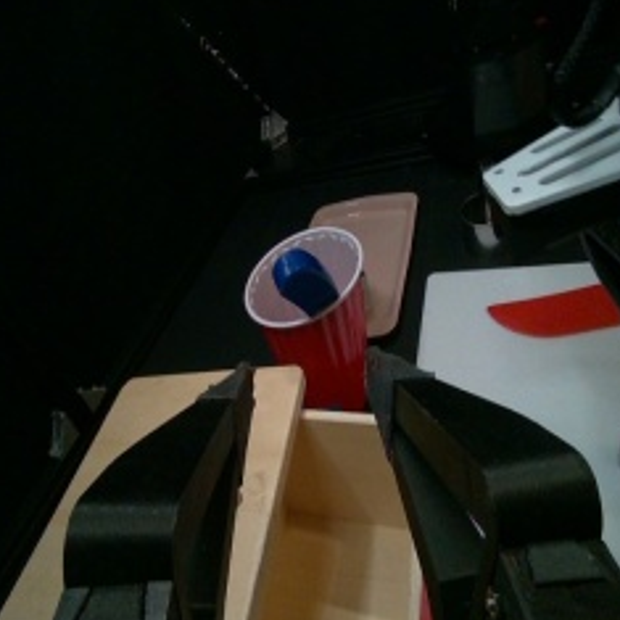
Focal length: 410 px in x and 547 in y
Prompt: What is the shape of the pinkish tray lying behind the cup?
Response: The tray is rectangular with rounded corners.

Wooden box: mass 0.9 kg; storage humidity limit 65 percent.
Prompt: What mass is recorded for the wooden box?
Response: The recorded mass of the wooden box is 0.9 kg.

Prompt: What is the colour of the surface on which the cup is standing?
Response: Black or very dark

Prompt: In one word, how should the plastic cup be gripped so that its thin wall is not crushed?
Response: Gently

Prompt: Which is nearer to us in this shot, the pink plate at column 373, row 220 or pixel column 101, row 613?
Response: pixel column 101, row 613

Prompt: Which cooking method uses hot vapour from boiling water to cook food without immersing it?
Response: Steaming

